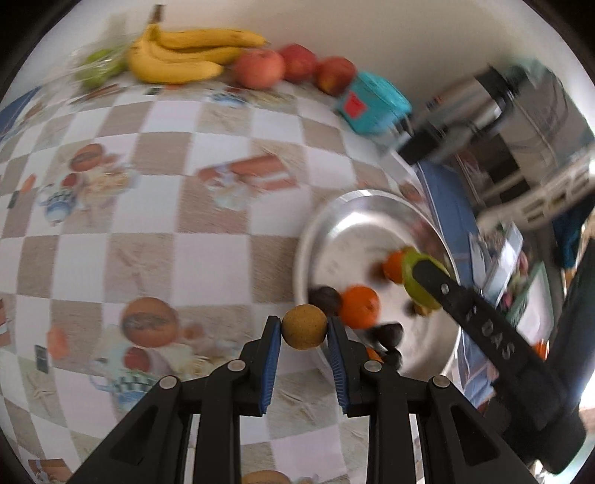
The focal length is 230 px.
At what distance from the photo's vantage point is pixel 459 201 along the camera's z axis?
1.302 ft

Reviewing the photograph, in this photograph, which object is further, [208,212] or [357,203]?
[357,203]

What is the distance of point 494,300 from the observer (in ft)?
1.05

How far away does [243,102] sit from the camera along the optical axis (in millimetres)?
243

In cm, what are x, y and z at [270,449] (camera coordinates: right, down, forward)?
(-2.7, 16.2, 14.7)

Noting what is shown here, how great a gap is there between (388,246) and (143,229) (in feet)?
0.86

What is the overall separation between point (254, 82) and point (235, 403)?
0.35 meters

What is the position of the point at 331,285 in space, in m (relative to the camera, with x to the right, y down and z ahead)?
(0.029, 0.022, 0.217)

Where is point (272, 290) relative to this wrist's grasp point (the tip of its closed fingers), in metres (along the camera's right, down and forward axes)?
(-0.024, -0.011, 0.064)

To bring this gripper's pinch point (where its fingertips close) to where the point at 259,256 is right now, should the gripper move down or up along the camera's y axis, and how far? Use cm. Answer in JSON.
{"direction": "up", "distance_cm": 4.0}

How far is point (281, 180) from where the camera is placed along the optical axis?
22.9 cm

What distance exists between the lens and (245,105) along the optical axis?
243 millimetres

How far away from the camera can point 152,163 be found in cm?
17.9

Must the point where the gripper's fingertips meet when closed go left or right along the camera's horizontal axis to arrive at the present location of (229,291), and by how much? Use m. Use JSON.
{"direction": "left", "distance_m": 0.058}

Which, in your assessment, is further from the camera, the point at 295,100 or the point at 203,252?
the point at 295,100

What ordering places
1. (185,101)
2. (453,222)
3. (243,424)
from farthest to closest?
(453,222) > (185,101) > (243,424)

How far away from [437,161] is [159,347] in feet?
1.80

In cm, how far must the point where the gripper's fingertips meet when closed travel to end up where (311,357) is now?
7.8

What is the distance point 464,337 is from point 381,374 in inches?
12.74

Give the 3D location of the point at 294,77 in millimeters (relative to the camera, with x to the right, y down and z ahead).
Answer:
(-11, -303, 286)

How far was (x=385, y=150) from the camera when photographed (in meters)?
0.33

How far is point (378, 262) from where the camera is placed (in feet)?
0.82

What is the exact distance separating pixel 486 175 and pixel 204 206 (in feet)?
2.32

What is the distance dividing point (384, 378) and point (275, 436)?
0.15 meters

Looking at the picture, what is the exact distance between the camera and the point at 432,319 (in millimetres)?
256

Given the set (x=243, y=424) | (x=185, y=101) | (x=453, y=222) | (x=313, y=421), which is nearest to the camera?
(x=243, y=424)

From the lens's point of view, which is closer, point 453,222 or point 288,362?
point 288,362
